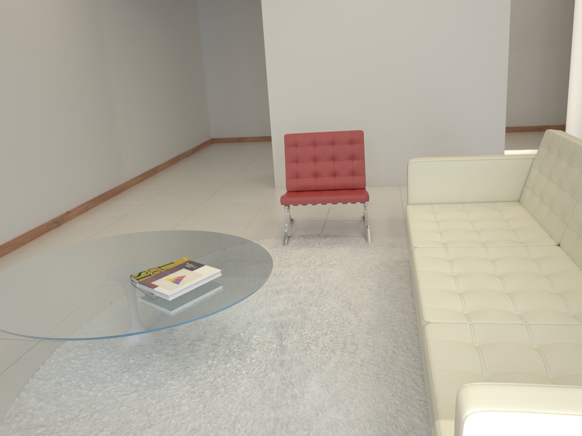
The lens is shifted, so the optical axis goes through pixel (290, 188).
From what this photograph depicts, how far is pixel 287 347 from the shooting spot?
2.60 metres

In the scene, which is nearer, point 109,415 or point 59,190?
point 109,415

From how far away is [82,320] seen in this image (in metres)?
2.20

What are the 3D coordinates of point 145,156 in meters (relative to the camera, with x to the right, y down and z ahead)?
(-1.97, -0.43, 6.82)

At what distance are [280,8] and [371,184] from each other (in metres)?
2.13

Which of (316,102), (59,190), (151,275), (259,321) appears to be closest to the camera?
(151,275)

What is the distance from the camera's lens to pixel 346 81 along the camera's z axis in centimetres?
538

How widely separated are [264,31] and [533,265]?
3.93 m

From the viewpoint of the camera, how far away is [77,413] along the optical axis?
221 centimetres

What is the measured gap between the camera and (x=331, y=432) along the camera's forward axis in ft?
6.53

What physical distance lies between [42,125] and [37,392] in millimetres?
3088

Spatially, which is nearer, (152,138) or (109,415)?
(109,415)

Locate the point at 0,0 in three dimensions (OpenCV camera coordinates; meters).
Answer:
(-2.46, -1.59, 4.27)

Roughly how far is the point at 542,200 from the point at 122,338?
98.8 inches

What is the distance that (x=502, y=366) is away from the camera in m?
1.64

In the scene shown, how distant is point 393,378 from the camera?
7.54 feet

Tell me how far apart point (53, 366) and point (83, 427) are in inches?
22.4

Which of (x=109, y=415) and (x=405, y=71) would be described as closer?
(x=109, y=415)

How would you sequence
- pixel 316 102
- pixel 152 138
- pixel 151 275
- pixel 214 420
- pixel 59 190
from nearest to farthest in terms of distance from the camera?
pixel 214 420 < pixel 151 275 < pixel 59 190 < pixel 316 102 < pixel 152 138

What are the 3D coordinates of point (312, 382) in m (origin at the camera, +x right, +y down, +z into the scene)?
(0.10, 0.89, 2.30)

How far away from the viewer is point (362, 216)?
457 centimetres

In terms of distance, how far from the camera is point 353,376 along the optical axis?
2.34m

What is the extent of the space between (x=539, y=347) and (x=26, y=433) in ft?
6.76
